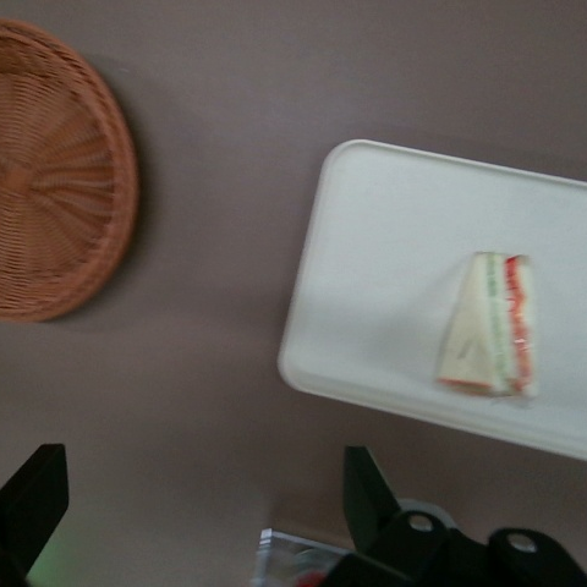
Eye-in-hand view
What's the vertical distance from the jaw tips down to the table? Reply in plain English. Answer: The drop is 13.8 in.
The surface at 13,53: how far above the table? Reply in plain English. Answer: It's 1.4 in up.
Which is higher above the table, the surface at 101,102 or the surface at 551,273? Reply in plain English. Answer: It's the surface at 101,102.
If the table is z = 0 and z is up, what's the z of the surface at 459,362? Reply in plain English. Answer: Its height is 0.9 in.
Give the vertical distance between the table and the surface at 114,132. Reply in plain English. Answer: Its height is 2.3 in.
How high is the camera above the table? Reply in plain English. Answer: The camera is at 19.5 in.
